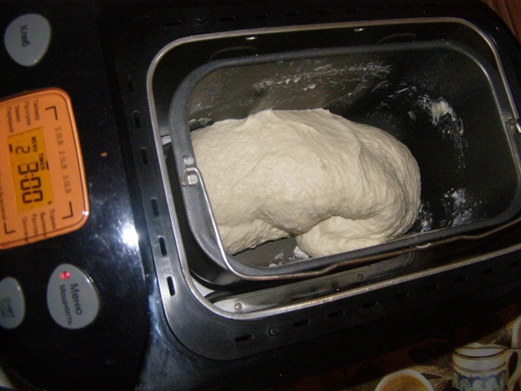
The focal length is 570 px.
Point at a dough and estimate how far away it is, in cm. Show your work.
Pixel: (307, 181)
Edge pixels: (198, 166), (419, 195)
Apparent size = √((419 − 198)² + (195 − 166)²) = 223 px
Real size ≈ 15.4 cm
Depth = focal length × real size / apparent size = 570 × 15.4 / 223 = 39.4 cm
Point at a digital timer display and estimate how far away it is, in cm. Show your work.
Pixel: (30, 169)
Edge pixels: (26, 131), (33, 208)
Apparent size = √((33 − 26)² + (208 − 131)²) = 77 px
Real size ≈ 4.3 cm
Depth = focal length × real size / apparent size = 570 × 4.3 / 77 = 31.8 cm
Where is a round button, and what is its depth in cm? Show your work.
Pixel: (72, 297)
Edge pixels: (62, 264), (80, 327)
Apparent size = √((80 − 62)² + (327 − 264)²) = 66 px
Real size ≈ 3.6 cm
Depth = focal length × real size / apparent size = 570 × 3.6 / 66 = 31.1 cm
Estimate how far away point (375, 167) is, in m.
0.402
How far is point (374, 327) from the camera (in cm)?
34.2
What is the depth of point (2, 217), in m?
0.321
